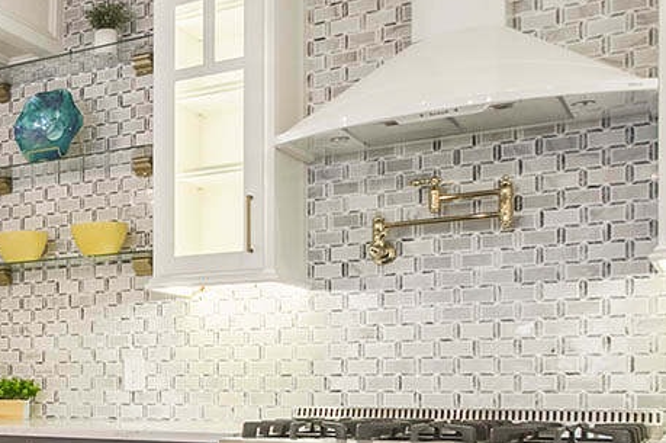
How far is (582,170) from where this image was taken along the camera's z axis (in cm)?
296

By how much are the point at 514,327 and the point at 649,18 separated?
0.98 m

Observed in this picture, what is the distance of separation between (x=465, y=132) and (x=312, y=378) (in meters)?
0.94

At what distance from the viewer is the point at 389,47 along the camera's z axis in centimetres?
323

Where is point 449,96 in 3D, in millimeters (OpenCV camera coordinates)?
(307, -333, 2641)

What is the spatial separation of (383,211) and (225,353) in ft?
2.49

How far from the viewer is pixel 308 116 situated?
10.3ft

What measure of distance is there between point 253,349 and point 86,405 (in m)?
0.77

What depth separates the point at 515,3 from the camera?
10.0 feet

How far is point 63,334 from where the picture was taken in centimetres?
369

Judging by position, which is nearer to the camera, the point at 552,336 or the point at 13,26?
the point at 552,336

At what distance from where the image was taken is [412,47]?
292cm

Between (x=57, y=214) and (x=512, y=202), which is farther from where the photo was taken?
(x=57, y=214)

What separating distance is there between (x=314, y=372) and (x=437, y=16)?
1210 mm

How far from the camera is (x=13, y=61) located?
3.86 m

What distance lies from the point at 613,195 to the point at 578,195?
97mm

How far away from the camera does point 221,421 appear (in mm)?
3342

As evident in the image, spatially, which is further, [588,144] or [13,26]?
[13,26]

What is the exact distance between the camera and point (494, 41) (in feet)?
9.09

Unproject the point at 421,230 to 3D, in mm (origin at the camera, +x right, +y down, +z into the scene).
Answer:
(281, 29, 3144)

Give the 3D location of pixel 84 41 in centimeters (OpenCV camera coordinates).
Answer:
(-99, -72, 380)
